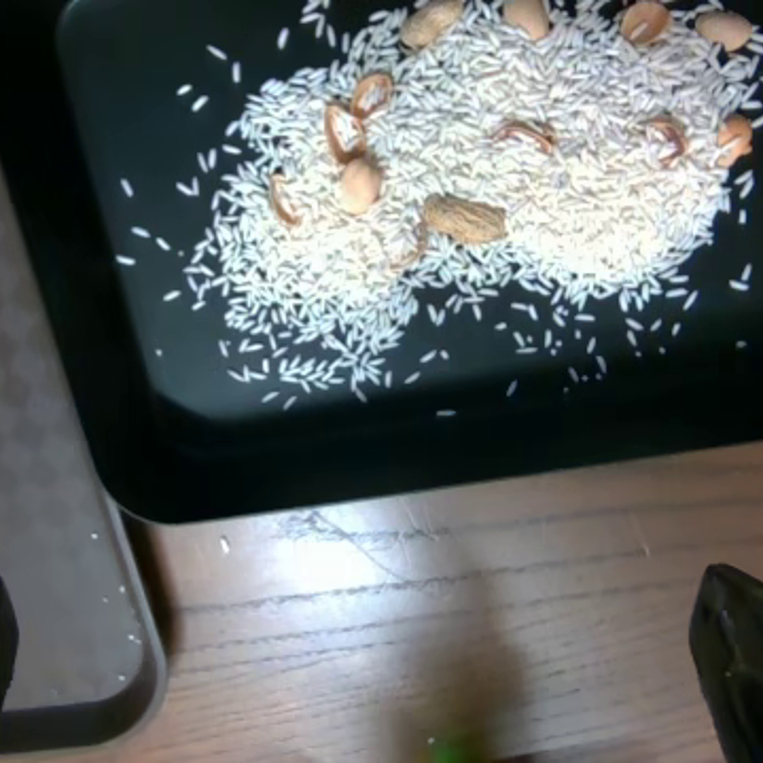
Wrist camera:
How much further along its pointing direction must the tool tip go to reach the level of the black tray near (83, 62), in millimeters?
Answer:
183 millimeters.
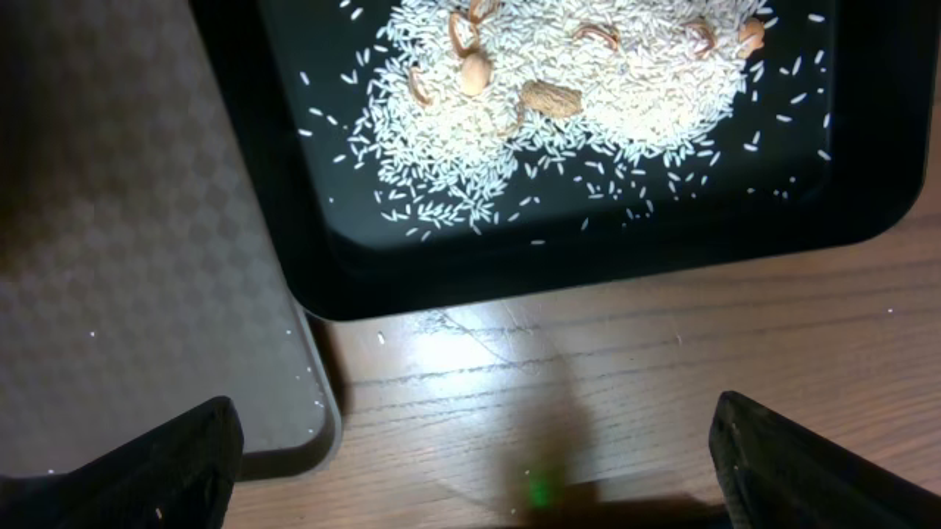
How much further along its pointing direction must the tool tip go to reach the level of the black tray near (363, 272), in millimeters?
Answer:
163 millimeters.
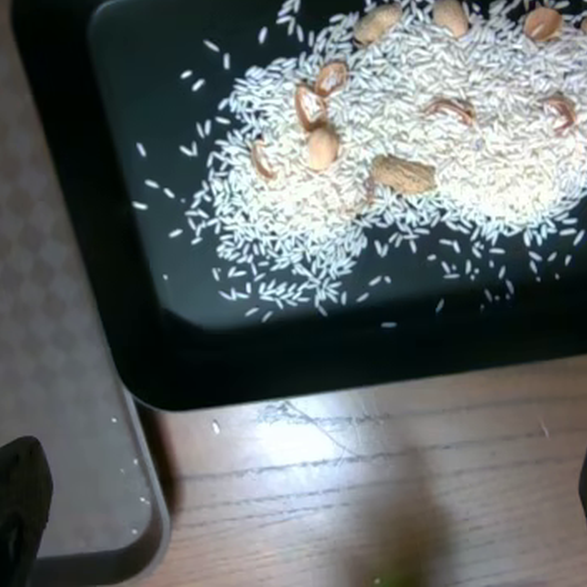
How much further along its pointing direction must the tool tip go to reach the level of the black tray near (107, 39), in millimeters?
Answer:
185 millimeters.
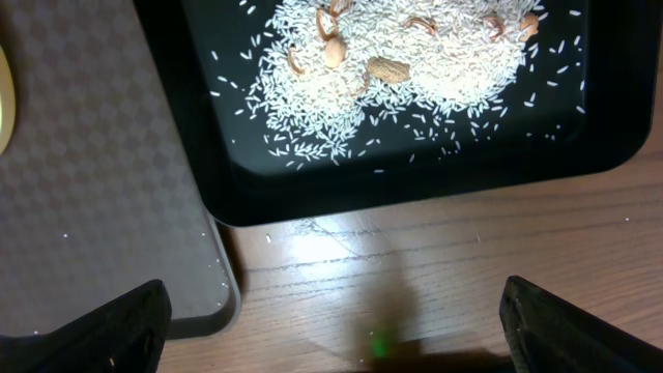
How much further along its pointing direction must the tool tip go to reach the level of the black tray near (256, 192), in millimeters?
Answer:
163 millimeters.
